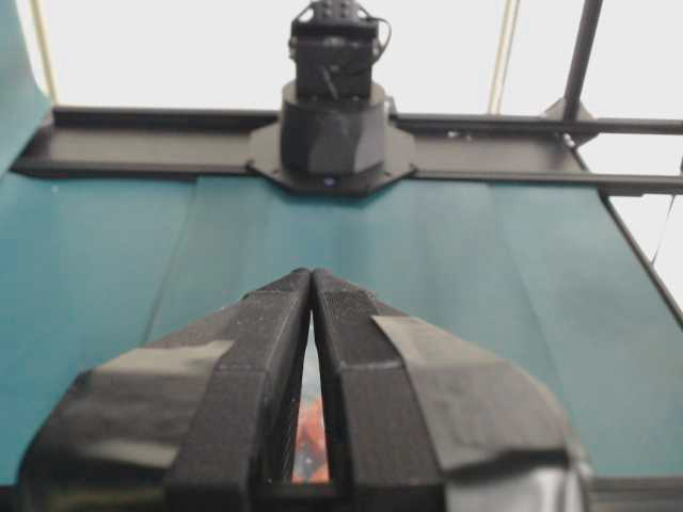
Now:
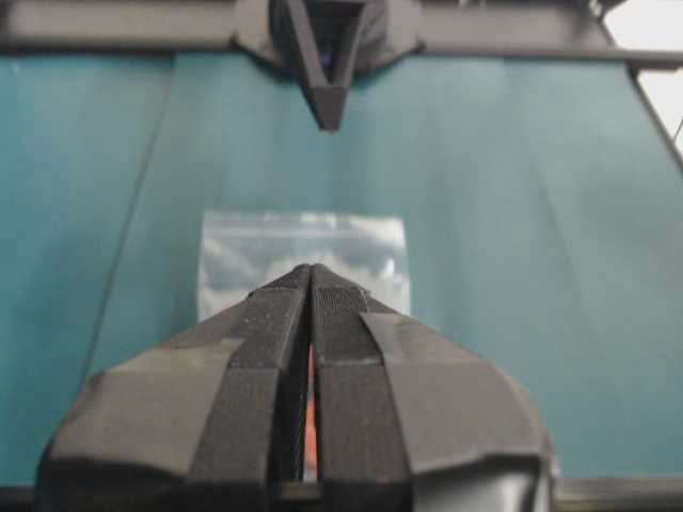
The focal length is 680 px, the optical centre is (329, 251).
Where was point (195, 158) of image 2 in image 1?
[214, 263]
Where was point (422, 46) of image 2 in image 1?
[415, 170]
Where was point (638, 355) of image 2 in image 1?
[614, 432]
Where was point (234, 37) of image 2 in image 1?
[249, 163]
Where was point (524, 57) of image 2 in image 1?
[506, 181]
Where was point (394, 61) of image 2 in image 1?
[390, 183]
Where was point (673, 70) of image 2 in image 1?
[639, 195]
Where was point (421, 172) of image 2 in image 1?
[415, 276]
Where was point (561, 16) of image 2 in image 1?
[539, 147]
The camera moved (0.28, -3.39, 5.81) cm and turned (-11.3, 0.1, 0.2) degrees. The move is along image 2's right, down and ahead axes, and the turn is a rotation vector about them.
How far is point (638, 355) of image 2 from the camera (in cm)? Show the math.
Match in image 1: (614, 432)
Lens distortion: small
Corrected for the turn = (614, 432) rotated by (11.3, -0.1, -0.2) degrees = (604, 293)
Disparity in y = 293 − 355 = -62 px
Pixels from centre = 293 − 251 = 42 px
Depth = (focal length × move down − pixels from centre × move ahead) ÷ disparity = (680 × (-3.39) − 42 × 5.81) ÷ (-62) = (-2305.2 − 244.02) ÷ (-62) = -2549.22 ÷ (-62) = 41.1 cm
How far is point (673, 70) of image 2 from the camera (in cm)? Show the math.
Match in image 1: (639, 195)
Lens distortion: small
Corrected for the turn = (639, 195) rotated by (11.3, -0.1, -0.2) degrees = (649, 55)
Disparity in x = 649 − 673 = -24 px
Pixels from centre = 649 − 329 = 320 px
Depth = (focal length × move right − pixels from centre × move ahead) ÷ disparity = (680 × 0.28 − 320 × 5.81) ÷ (-24) = (190.4 − 1859.2) ÷ (-24) = -1668.8 ÷ (-24) = 69.5 cm
